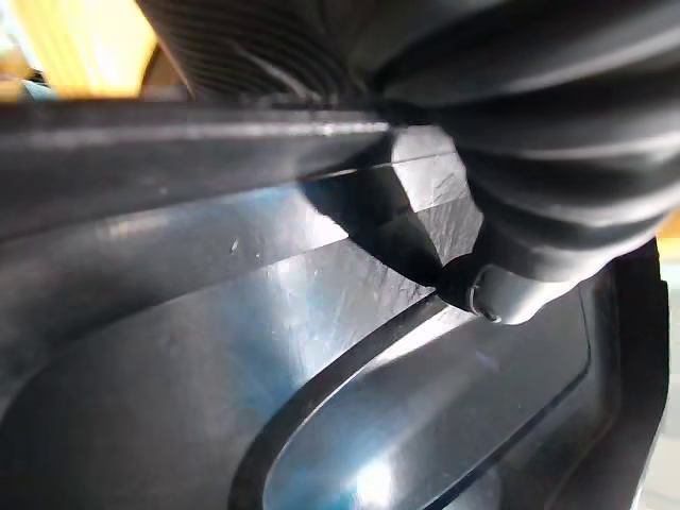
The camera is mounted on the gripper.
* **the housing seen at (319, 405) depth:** 8.4 cm
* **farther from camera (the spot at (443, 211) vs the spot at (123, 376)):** the spot at (443, 211)
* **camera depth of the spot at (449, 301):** 9.3 cm
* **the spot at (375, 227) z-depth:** 8.3 cm
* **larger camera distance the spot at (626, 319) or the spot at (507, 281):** the spot at (626, 319)
